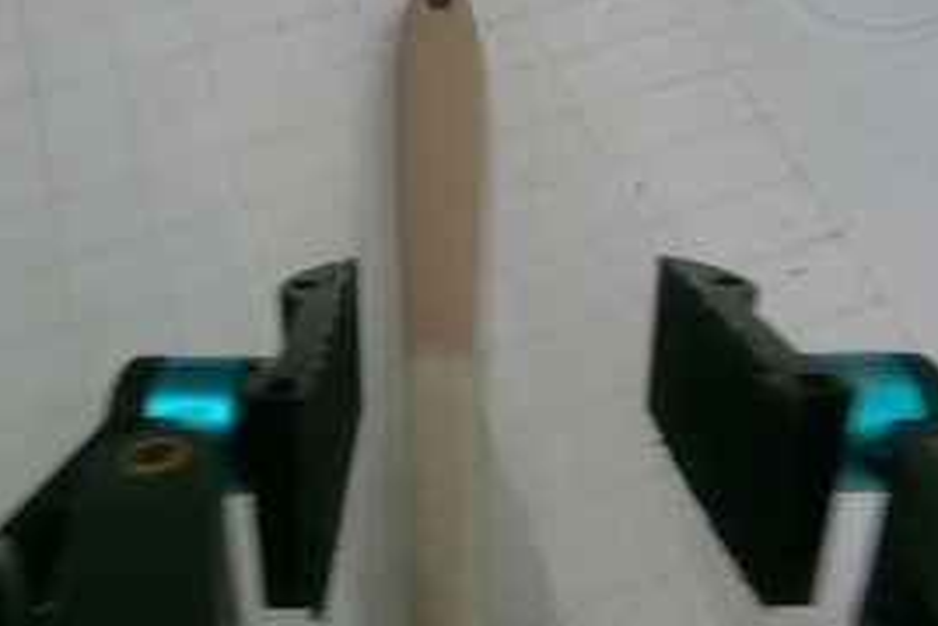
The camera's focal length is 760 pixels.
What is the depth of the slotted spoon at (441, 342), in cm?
16.8
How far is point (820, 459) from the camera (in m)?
0.071
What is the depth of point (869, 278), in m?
0.187
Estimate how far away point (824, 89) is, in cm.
21.3
